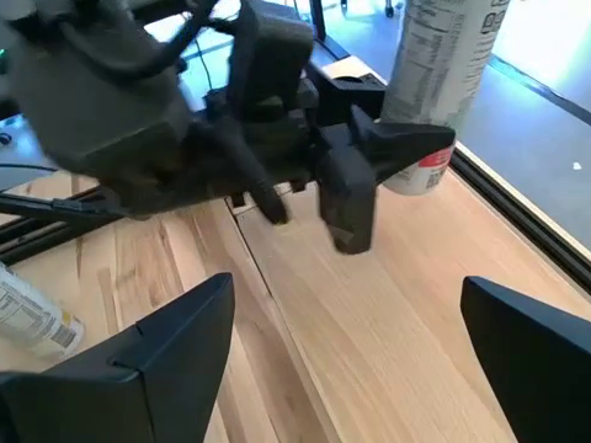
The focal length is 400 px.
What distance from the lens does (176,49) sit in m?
0.170

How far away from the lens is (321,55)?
2476mm

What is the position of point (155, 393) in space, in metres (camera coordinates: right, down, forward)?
(-0.022, 0.028, 0.065)

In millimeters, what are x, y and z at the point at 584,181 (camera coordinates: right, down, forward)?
(1156, -160, 1517)

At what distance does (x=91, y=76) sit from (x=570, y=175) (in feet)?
6.030

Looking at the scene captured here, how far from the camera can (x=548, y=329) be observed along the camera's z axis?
7.1 cm

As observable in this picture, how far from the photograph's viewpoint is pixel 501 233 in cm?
31.5

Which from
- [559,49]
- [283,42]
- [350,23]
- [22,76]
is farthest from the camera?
[350,23]

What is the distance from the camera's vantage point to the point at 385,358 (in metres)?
0.271

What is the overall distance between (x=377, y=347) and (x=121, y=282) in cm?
39.7

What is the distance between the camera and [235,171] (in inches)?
9.02

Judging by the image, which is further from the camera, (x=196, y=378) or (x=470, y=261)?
(x=470, y=261)

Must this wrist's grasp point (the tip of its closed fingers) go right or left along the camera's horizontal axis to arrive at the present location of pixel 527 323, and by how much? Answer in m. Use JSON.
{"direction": "right", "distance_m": 0.028}

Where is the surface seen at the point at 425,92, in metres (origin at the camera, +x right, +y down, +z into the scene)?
(0.080, -0.079, 0.241)

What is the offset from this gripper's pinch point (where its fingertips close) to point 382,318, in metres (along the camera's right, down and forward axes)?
(0.046, 0.052, 0.181)

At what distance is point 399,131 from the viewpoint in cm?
24.3

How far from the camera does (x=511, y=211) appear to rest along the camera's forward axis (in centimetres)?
48.5

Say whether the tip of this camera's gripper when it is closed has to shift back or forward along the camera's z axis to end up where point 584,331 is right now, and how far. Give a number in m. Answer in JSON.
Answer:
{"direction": "back", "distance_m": 0.039}

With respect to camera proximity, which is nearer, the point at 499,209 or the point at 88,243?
the point at 499,209

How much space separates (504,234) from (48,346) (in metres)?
0.488

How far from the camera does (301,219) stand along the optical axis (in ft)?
1.199

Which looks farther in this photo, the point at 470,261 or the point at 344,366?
the point at 470,261

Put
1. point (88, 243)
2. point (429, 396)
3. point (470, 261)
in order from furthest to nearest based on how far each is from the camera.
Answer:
point (88, 243)
point (470, 261)
point (429, 396)

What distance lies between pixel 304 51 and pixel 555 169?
1741 millimetres

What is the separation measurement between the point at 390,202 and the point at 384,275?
0.076 m

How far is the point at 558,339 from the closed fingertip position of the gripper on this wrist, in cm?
5.0

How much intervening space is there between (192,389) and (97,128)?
0.396 ft
